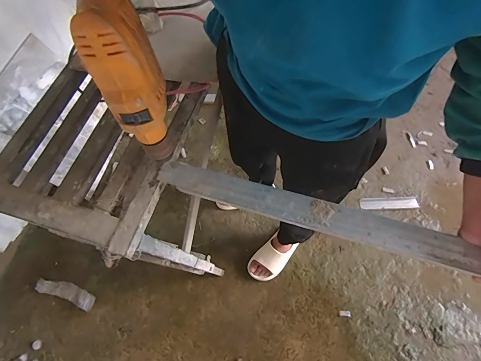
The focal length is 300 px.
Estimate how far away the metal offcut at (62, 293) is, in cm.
118.0
